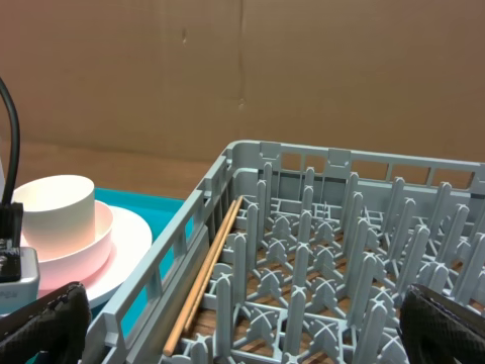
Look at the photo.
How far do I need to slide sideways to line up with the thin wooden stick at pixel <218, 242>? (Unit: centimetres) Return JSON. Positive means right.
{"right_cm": -2.9}
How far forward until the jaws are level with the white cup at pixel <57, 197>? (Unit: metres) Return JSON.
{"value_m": 0.213}
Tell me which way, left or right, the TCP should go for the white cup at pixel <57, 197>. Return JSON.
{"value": "left"}
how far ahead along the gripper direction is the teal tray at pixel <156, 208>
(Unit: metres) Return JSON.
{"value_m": 0.347}
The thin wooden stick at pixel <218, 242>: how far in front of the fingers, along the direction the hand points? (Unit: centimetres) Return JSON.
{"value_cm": 22.6}
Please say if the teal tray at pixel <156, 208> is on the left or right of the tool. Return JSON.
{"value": "left"}
